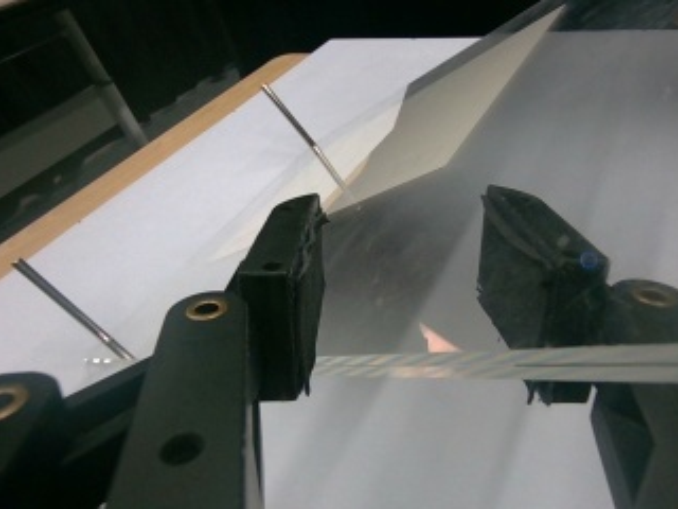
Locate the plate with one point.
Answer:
(628, 149)

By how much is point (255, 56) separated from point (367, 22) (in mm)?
493

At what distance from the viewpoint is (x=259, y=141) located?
451mm

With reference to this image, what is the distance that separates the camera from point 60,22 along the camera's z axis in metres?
1.65

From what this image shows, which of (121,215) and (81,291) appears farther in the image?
(121,215)

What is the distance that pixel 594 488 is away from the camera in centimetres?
16.4

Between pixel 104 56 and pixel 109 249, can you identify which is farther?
pixel 104 56

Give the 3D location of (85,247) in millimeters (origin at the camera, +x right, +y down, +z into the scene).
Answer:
(-199, -6, 381)

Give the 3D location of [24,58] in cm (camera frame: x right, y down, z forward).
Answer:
(-110.8, -69.4, 171.6)

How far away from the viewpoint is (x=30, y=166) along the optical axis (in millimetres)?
1602

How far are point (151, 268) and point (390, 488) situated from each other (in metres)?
0.23

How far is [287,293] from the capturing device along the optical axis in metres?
0.08

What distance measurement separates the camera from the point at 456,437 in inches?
7.57

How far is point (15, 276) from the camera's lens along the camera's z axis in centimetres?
37.4

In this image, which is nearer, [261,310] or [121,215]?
[261,310]

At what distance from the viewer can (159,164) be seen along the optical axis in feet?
1.52

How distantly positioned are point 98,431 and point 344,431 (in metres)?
0.15

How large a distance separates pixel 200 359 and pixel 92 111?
6.353 ft
